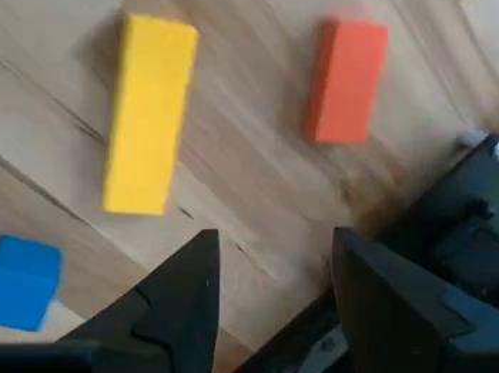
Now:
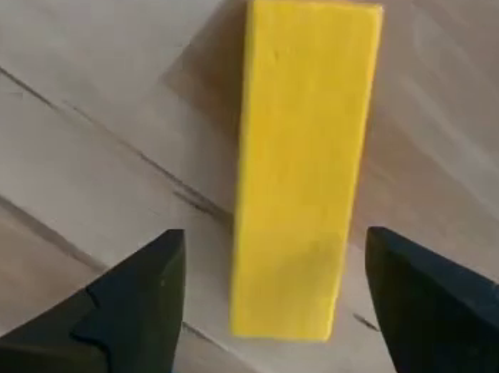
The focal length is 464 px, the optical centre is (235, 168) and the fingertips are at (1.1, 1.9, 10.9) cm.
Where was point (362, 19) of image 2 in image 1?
[185, 33]
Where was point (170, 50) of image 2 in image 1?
[76, 36]
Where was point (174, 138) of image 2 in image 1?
[76, 90]
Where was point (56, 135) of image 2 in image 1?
out of view
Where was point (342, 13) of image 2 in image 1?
[176, 28]
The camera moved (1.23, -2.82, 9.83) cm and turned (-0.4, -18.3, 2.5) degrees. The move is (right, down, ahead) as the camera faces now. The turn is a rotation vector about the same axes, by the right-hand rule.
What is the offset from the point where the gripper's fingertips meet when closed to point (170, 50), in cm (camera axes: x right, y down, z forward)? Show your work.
Same point in image 1: (76, 36)
Lens distortion: small
Corrected for the turn = (76, 36) rotated by (0.4, 18.3, -2.5) degrees = (225, 43)
Disparity in x = 225 − 170 = 55 px
Pixels from centre = 225 − 235 = -10 px
Depth = (focal length × move right − pixels from centre × move ahead) / disparity = (464 × 1.23 − (-10) × 9.83) / 55 = (570.72 − (-98.3)) / 55 = 669.02 / 55 = 12.2 cm
Right of the camera = (x − centre x) × depth / focal length = (170 − 235) × 12.2 / 464 = -1.7 cm
Down from the camera = (y − centre y) × depth / focal length = (50 − 168) × 12.2 / 464 = -3.1 cm
Offset = (right, down, depth) − fingertips = (-1.7, -3.1, 12.2) − (1.1, 1.9, 10.9) = (-2.8, -5.0, 1.3) cm
Would closing now pinch that exact spot? no
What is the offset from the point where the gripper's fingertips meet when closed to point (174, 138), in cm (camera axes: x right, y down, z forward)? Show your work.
Same point in image 1: (76, 90)
Lens distortion: small
Corrected for the turn = (76, 90) rotated by (0.4, 18.3, -2.5) degrees = (227, 95)
Disparity in x = 227 − 174 = 53 px
Pixels from centre = 227 − 235 = -8 px
Depth = (focal length × move right − pixels from centre × move ahead) / disparity = (464 × 1.23 − (-8) × 9.83) / 53 = (570.72 − (-78.64)) / 53 = 649.36 / 53 = 12.3 cm
Right of the camera = (x − centre x) × depth / focal length = (174 − 235) × 12.3 / 464 = -1.6 cm
Down from the camera = (y − centre y) × depth / focal length = (138 − 168) × 12.3 / 464 = -0.8 cm
Offset = (right, down, depth) − fingertips = (-1.6, -0.8, 12.3) − (1.1, 1.9, 10.9) = (-2.7, -2.7, 1.4) cm
Would closing now pinch that exact spot? no
